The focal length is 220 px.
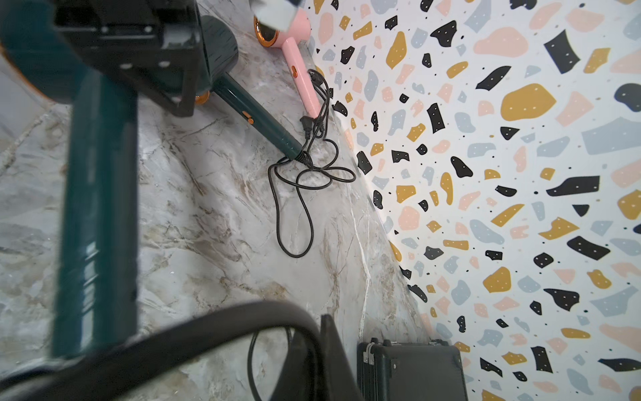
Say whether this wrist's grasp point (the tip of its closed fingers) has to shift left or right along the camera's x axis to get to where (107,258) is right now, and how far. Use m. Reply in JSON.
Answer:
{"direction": "left", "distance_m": 0.106}

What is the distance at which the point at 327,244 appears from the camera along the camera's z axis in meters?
0.44

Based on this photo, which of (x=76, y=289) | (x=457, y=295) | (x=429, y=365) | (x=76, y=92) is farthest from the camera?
(x=457, y=295)

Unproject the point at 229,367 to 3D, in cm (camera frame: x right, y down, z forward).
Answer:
(-10.5, 19.2, 27.4)

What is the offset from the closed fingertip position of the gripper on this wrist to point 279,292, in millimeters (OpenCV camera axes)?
(-56, 83, 249)

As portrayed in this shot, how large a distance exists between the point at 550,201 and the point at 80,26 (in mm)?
604

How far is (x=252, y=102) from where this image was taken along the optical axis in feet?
1.18

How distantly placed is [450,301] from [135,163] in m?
0.65

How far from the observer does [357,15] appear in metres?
0.52

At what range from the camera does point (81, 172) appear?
4.74 inches

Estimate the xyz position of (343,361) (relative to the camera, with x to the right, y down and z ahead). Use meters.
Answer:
(0.008, 0.046, 0.069)

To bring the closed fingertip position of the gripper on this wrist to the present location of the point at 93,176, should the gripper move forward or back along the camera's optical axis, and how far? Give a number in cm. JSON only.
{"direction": "forward", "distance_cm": 2.6}

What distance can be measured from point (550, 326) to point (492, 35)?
0.52 m

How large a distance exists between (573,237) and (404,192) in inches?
11.44

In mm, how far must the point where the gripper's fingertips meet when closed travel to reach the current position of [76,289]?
113

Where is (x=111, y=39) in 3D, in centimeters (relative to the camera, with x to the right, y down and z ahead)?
(-11.0, -8.0, 12.0)

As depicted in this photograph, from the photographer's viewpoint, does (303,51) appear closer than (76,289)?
No

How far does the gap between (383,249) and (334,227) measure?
0.17 meters

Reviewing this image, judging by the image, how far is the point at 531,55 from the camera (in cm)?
36.3

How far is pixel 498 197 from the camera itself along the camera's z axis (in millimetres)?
438

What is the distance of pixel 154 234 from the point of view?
0.27m

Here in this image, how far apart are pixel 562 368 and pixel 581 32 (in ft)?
1.81

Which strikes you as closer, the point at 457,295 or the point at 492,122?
the point at 492,122

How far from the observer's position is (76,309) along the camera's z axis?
102mm

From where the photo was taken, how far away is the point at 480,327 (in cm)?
51.7

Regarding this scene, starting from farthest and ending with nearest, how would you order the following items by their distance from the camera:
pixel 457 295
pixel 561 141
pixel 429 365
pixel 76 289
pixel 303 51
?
pixel 303 51 → pixel 457 295 → pixel 429 365 → pixel 561 141 → pixel 76 289

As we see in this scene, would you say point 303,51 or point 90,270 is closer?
point 90,270
